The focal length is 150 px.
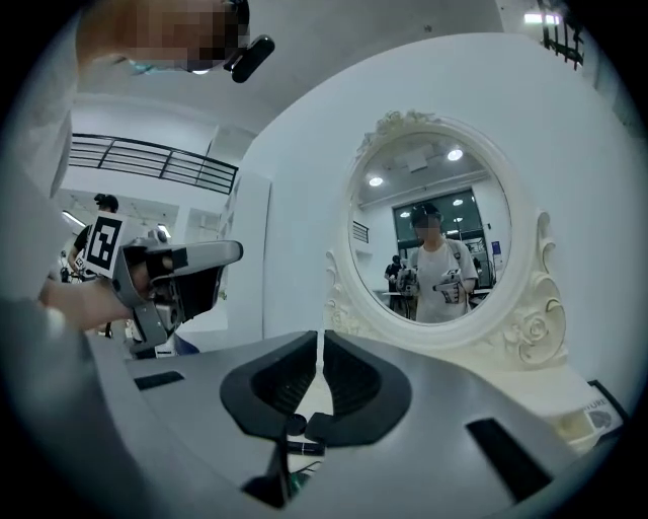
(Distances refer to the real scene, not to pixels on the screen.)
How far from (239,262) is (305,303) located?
556mm

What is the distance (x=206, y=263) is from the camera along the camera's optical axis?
13.7cm

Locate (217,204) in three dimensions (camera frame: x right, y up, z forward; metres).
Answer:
(-2.065, 1.002, 2.496)

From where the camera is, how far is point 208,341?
72.0cm

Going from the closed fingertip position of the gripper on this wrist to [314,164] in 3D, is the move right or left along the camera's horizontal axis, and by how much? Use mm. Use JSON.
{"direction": "left", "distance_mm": 50}

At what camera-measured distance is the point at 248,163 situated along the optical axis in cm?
195.0

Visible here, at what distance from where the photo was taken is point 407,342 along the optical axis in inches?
12.20

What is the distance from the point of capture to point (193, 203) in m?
2.19

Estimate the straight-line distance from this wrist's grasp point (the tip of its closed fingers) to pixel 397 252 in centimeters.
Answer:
39.2

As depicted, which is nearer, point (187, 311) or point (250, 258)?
point (187, 311)

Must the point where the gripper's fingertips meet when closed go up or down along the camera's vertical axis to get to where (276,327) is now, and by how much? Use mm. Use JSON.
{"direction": "down", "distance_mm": 376}

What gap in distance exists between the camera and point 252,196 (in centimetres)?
100.5

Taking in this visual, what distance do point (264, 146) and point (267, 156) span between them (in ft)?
1.18

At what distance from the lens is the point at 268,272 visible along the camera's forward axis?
0.97 metres

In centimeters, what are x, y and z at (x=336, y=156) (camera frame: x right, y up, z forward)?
(5.0, 44.0, 60.5)

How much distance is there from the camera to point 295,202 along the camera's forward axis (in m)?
0.82

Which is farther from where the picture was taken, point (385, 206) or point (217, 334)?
point (217, 334)

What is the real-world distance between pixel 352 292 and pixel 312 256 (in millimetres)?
283

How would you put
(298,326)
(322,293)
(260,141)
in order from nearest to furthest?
(322,293)
(298,326)
(260,141)

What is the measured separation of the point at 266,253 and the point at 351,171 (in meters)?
0.78

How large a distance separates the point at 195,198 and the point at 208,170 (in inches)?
29.19

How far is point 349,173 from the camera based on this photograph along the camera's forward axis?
496 mm

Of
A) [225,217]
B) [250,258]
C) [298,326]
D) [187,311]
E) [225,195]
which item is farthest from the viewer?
[225,195]

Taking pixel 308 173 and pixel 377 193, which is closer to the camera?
pixel 377 193

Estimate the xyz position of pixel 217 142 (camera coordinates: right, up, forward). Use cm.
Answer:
(-247.3, 261.4, 259.0)

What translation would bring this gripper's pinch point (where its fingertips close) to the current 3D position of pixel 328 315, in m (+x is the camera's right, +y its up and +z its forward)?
(0.018, -0.146, 0.392)

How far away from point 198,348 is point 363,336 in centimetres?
94.8
